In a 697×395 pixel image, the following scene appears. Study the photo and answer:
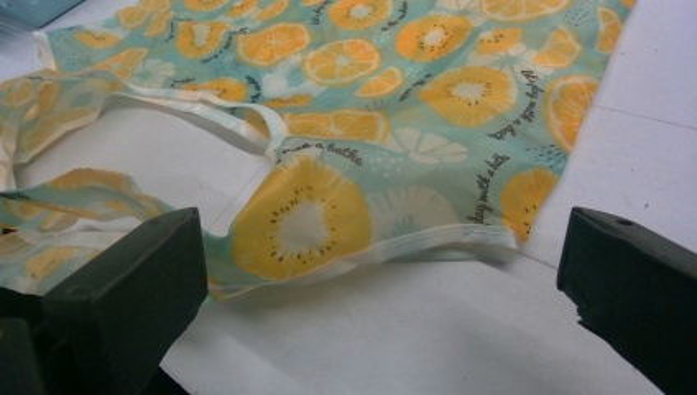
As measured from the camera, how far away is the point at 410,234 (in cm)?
13.3

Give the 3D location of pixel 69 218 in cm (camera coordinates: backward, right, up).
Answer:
(-17.9, -14.0, -1.1)

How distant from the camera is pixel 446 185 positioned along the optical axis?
136 mm

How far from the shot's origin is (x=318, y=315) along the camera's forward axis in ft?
0.465

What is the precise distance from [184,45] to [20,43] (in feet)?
0.589

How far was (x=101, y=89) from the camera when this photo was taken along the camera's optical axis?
0.241 m

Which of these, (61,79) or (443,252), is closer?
(443,252)

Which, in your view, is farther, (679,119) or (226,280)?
(679,119)

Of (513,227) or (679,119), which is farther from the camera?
(679,119)

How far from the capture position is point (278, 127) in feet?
0.551

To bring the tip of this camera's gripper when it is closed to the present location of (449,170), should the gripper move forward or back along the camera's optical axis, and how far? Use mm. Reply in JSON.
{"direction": "forward", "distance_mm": 25}

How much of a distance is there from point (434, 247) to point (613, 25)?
6.86 inches

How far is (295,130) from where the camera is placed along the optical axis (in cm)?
17.1

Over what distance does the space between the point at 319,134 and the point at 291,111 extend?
36 mm

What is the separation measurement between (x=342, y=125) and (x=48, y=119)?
0.647ft

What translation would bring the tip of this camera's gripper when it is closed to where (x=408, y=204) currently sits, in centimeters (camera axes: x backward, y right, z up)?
(-1.9, 1.4, 0.4)

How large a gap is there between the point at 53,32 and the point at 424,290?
391 millimetres

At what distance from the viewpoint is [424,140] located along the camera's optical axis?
0.533ft

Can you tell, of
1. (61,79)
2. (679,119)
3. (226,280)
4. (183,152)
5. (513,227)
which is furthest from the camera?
(61,79)

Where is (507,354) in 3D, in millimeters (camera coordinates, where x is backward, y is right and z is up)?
(-123, 55, -54)

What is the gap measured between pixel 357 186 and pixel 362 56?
0.431ft

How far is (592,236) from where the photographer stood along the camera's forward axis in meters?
0.079

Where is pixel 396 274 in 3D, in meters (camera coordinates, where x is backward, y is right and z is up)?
(-0.145, 0.020, -0.031)

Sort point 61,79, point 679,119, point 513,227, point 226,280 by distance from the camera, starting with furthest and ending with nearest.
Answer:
point 61,79 > point 679,119 > point 513,227 > point 226,280

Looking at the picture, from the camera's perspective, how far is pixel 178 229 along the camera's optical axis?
0.253ft

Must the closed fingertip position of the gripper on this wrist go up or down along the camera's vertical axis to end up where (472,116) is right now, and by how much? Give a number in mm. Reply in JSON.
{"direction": "up", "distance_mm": 45}

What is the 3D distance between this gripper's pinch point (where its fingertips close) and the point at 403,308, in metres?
0.046
